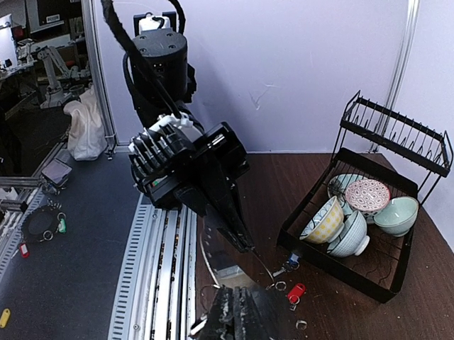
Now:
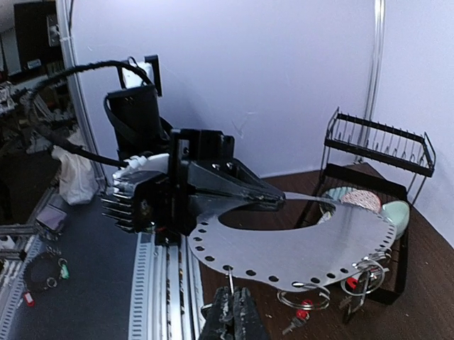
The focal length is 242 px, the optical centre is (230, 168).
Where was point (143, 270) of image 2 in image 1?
[140, 231]
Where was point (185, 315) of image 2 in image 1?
[175, 282]
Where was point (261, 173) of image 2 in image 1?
[273, 148]
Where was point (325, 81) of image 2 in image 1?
[350, 64]
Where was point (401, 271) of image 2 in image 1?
[399, 270]
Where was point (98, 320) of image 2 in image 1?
[87, 277]
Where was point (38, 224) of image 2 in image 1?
[43, 178]
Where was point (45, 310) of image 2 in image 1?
[38, 262]
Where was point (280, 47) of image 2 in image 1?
[306, 22]
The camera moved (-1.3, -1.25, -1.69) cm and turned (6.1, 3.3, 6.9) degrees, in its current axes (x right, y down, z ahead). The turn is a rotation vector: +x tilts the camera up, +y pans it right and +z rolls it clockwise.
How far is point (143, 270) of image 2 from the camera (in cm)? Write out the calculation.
Match in image 1: (140, 231)
Lens distortion: too large to triangulate
Estimated depth ≈ 50.7 cm
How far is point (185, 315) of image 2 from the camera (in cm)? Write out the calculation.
Match in image 1: (175, 282)
Lens distortion: too large to triangulate
Estimated depth ≈ 41.6 cm
